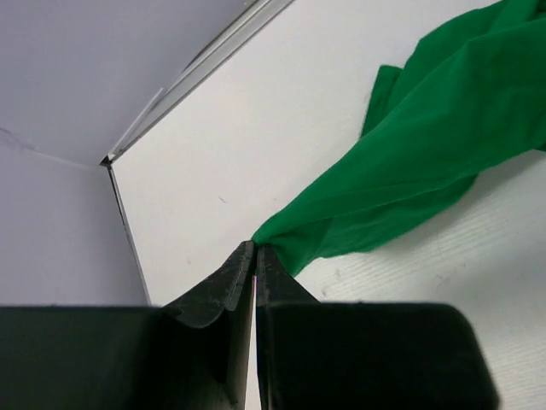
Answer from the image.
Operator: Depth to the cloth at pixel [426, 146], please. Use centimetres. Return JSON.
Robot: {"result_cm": 19.9}
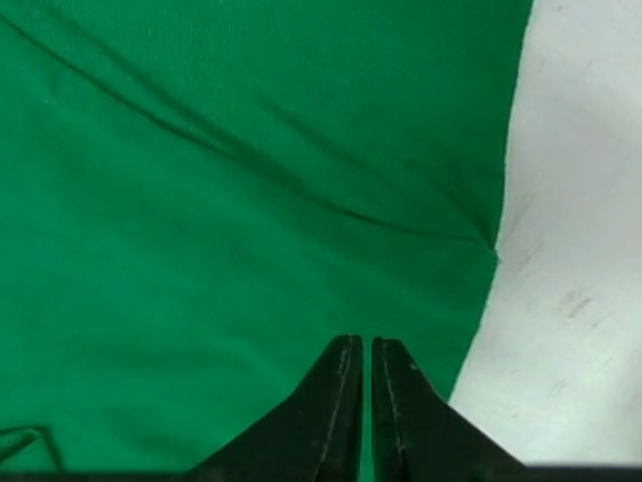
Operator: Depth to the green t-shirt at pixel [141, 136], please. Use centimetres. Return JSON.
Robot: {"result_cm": 17.5}
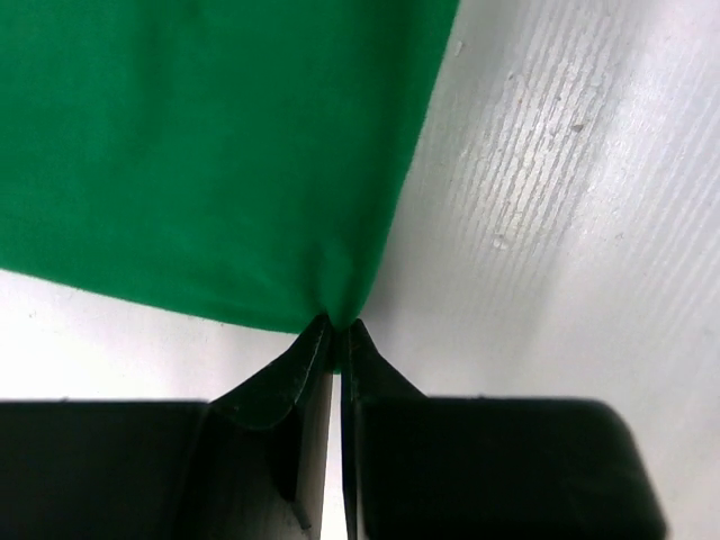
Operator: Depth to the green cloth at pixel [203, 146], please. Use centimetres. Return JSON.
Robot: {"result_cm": 12.6}
